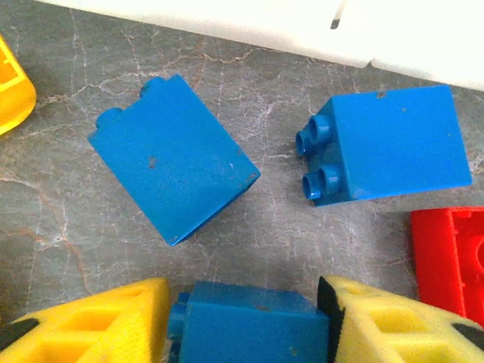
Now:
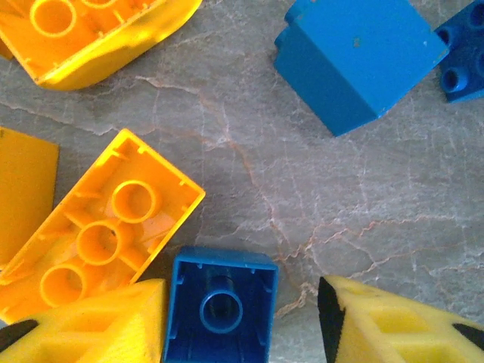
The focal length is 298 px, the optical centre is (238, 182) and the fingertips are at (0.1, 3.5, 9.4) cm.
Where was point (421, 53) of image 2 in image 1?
[225, 175]
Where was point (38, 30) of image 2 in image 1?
out of view
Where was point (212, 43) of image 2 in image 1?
[61, 136]
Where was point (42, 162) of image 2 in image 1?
out of view
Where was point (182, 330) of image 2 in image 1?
out of view
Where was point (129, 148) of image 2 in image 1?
out of view
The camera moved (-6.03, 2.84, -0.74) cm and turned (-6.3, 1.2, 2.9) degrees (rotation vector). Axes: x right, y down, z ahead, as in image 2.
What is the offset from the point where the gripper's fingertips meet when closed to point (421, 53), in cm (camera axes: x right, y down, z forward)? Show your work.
In image 1: (225, 175)
Lens distortion: small
With the camera's turn undone = (225, 175) rotated by (6.3, -1.2, -2.9) degrees = (217, 143)
Shift in x = 217 - 421 = -204 px
Pixels from centre = 217 - 238 = -21 px
Depth = (focal length * move right - pixels from centre * move ahead) / shift = (298 * (-6.03) - (-21) * (-0.74)) / (-204) = (-1796.94 - 15.54) / (-204) = -1812.48 / (-204) = 8.9 cm
Right of the camera = (x - centre x) * depth / focal length = (421 - 238) * 8.9 / 298 = 5.5 cm
Down from the camera = (y - centre y) * depth / focal length = (53 - 182) * 8.9 / 298 = -3.9 cm
Offset = (right, down, depth) - fingertips = (5.5, -3.9, 8.9) - (0.1, 3.5, 9.4) = (5.4, -7.4, -0.5) cm
Between the fingers? no
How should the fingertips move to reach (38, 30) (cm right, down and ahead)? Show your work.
In image 1: out of view, so can't triangulate
Estimated depth: about 8.8 cm
Right of the camera = (x - centre x) * depth / focal length = (38 - 238) * 8.8 / 298 = -5.9 cm
Down from the camera = (y - centre y) * depth / focal length = (30 - 182) * 8.8 / 298 = -4.5 cm
Offset = (right, down, depth) - fingertips = (-5.9, -4.5, 8.8) - (0.1, 3.5, 9.4) = (-6.0, -8.0, -0.6) cm
Between the fingers? no
